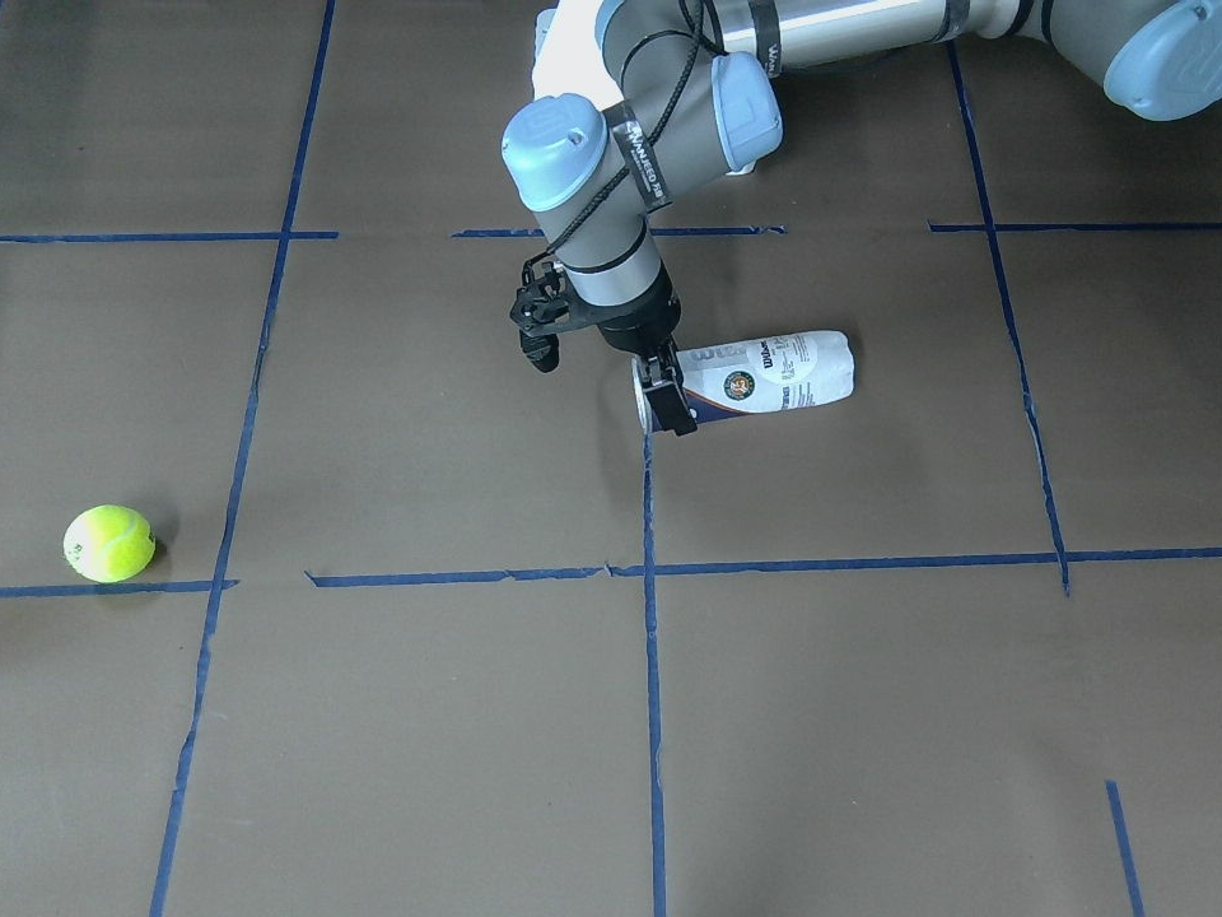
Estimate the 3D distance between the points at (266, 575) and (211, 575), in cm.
5.0
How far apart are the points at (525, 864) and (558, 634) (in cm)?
19.2
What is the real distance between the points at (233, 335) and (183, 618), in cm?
30.0
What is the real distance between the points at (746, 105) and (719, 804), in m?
0.558
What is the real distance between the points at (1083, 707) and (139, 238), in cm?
108.7
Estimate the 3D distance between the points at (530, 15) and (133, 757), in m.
0.936
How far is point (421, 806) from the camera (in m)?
0.744
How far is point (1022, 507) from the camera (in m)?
0.878
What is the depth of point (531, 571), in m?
0.827
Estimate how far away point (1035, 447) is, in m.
0.905
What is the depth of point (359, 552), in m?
0.829
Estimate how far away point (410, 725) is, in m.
0.767
